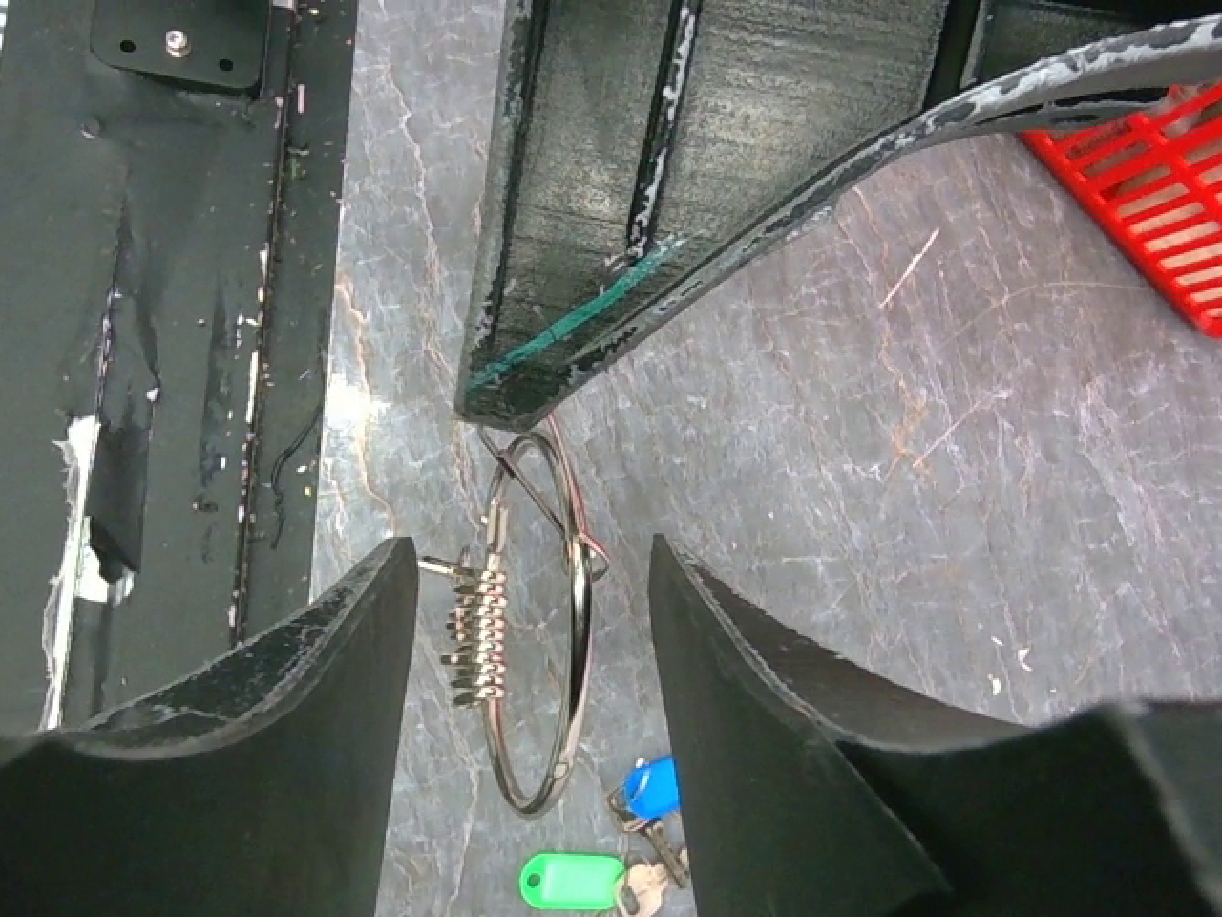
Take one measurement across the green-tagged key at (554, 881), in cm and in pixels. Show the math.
Physical size ≈ 4.2 cm
Endpoints: (520, 881), (617, 881)
Apparent size = 617 - 520 = 97 px
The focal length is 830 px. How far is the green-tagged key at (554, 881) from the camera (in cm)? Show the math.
Distance = focal length * physical size / apparent size = 830 * 4.2 / 97 = 35.9 cm
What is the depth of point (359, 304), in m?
0.370
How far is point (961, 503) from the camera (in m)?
0.442
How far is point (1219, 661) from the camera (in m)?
0.474
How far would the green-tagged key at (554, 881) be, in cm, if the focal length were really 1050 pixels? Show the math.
Distance = focal length * physical size / apparent size = 1050 * 4.2 / 97 = 45.5 cm
